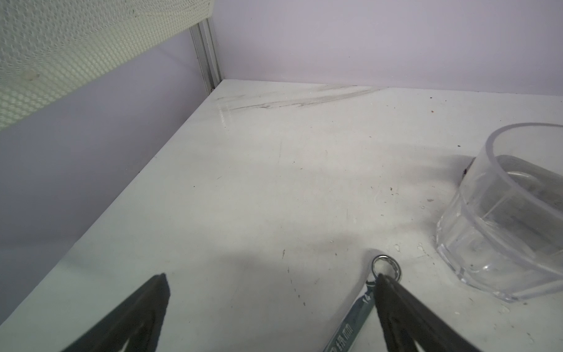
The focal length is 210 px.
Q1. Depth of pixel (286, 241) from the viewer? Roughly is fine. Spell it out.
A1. One hundred ninety-two millimetres

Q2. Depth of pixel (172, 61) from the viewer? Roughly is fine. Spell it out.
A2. Three hundred thirty-six millimetres

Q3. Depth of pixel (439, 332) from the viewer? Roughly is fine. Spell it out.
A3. Sixty-six millimetres

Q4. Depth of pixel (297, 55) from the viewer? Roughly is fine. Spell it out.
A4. Three hundred ninety-five millimetres

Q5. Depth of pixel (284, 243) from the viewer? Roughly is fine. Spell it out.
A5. One hundred ninety millimetres

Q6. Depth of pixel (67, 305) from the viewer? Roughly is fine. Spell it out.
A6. One hundred sixty-six millimetres

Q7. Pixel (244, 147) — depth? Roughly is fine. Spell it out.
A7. Two hundred eighty-one millimetres

